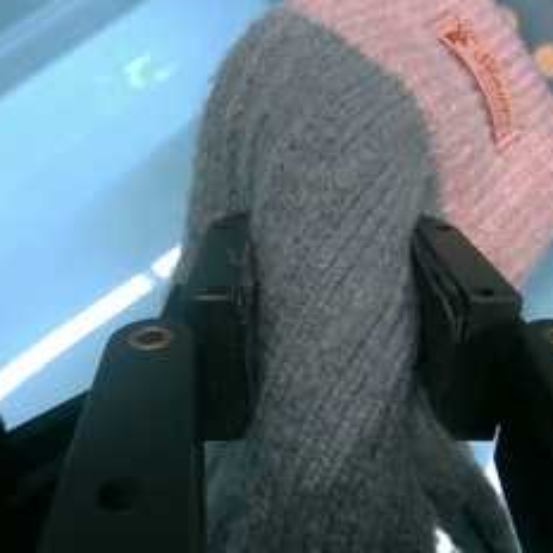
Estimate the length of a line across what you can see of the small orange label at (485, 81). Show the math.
Actual span ~ 3.2 cm
Edges: (448, 14), (517, 140)
Span in the image = sqrt((517 - 448)**2 + (140 - 14)**2) = 144 px
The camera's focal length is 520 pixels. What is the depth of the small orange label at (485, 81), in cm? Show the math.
Distance = focal length * actual span / span in the image = 520 * 3.2 / 144 = 11.6 cm
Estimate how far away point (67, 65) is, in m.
0.182
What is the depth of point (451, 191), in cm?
11.0
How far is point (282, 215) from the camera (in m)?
0.097
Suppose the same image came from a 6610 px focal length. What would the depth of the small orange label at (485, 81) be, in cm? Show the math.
Distance = focal length * actual span / span in the image = 6610 * 3.2 / 144 = 146.9 cm
